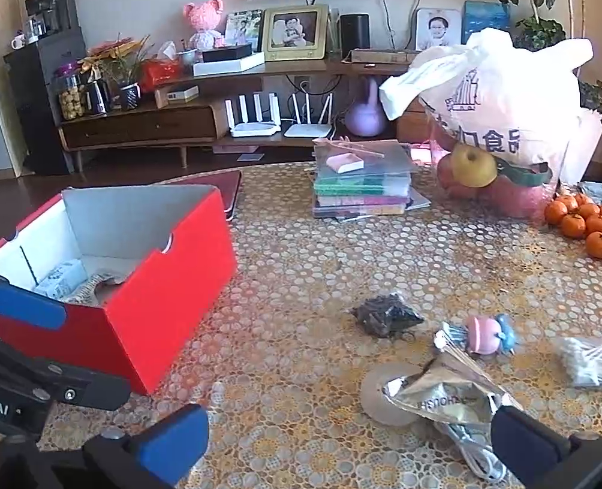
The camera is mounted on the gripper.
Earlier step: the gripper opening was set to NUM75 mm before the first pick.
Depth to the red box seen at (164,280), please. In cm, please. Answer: approx. 40.3 centimetres
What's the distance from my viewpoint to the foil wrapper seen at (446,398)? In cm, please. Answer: approx. 29.4 centimetres
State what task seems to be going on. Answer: The robot seems to be packing small items from the table into the open box.
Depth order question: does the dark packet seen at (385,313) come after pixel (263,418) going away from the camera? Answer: yes
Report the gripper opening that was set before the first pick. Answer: NUM75 mm
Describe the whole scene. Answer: A table with a patterned cover holds an open box, several small packets and objects, a stack of books or folders, and a plastic bag near some fruit. Parts of a gripper with blue pads show at the lower edges. Behind the table, a wooden cabinet holds framed pictures, a pink teddy bear, plants and white routers.
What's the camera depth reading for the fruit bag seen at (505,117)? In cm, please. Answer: approx. 48.7 centimetres
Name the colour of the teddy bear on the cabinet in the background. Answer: Pink
